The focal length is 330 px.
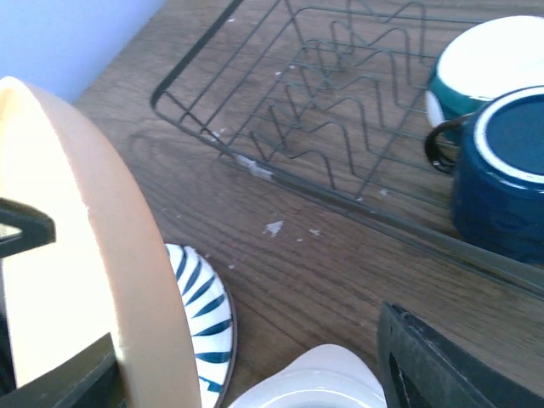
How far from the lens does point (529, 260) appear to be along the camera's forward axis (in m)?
0.224

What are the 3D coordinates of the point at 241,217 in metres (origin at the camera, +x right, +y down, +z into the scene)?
(-0.031, 0.014, 0.357)

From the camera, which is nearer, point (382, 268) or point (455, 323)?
point (455, 323)

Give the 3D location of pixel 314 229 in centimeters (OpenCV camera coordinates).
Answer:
(4.2, 2.4, 32.2)

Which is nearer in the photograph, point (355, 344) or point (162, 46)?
point (355, 344)

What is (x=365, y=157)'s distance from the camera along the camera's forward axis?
0.339 metres

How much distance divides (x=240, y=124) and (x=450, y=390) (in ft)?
1.304

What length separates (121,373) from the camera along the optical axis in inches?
2.56

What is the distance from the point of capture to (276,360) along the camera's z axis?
0.277 m

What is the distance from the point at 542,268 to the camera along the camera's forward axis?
9.21 inches

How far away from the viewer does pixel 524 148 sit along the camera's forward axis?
0.602ft

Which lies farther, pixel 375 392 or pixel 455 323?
pixel 455 323

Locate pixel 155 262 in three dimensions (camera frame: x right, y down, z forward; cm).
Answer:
(-2.5, 1.3, 7.3)

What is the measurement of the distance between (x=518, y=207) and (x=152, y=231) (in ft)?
0.649

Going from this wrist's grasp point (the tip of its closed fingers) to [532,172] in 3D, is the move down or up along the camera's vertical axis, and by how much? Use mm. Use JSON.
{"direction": "up", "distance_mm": 51}

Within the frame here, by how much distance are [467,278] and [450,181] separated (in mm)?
89

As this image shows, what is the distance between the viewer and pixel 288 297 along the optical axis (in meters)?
0.299

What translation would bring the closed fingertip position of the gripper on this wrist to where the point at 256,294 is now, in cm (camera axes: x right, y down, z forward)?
(-1.5, 5.1, 21.6)

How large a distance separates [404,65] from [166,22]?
1.537 ft

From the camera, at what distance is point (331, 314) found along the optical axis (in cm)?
28.0

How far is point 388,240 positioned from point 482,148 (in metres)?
0.122

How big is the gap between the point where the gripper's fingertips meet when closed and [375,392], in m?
0.171

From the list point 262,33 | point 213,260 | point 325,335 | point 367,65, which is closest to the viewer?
point 325,335

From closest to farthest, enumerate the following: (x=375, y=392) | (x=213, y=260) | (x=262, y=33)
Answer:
(x=375, y=392) < (x=213, y=260) < (x=262, y=33)

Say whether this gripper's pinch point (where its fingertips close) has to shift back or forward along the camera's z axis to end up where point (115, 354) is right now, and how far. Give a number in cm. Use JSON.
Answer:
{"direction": "back", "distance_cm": 3.1}

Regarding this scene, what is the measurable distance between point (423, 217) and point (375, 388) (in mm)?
147

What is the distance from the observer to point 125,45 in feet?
2.284
